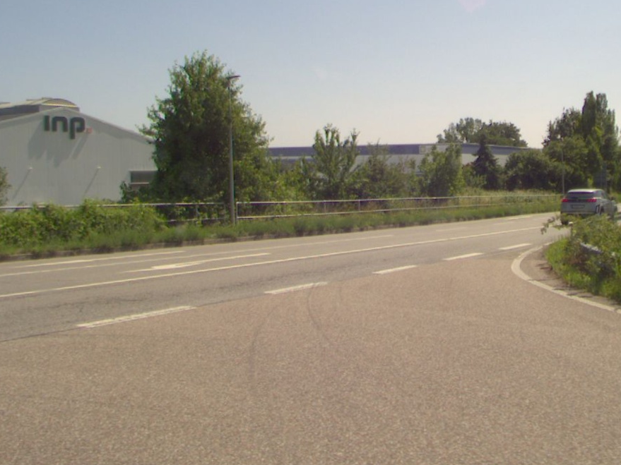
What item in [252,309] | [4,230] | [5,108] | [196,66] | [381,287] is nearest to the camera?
[252,309]

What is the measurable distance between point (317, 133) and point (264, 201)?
722 centimetres

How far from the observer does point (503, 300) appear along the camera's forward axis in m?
9.41

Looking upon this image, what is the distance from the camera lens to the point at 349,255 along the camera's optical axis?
16.9 metres

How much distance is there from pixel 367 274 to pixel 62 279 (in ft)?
18.0

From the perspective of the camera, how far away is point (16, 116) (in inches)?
2217

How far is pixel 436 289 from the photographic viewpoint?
1061cm

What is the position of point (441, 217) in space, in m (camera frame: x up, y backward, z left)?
(0.76, -36.92, -7.08)

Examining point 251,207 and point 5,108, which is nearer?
point 251,207

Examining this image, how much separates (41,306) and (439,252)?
404 inches

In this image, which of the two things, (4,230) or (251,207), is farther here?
(251,207)

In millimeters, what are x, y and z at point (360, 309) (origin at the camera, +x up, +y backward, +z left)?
(-947, -8927, -652)

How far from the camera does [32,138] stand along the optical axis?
56.8 meters

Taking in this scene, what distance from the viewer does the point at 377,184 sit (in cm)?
3942

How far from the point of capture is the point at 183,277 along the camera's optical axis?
12976 millimetres

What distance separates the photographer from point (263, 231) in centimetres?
2581

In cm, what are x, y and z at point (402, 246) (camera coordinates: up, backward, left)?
(-38, -1977, -265)

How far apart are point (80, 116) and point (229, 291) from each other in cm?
5277

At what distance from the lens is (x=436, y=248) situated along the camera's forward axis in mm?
18638

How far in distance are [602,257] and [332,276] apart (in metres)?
4.72

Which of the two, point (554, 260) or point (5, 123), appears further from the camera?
point (5, 123)

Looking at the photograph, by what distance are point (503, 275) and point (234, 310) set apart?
5.41 metres

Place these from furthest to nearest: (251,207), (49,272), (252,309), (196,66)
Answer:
(251,207) > (196,66) > (49,272) > (252,309)
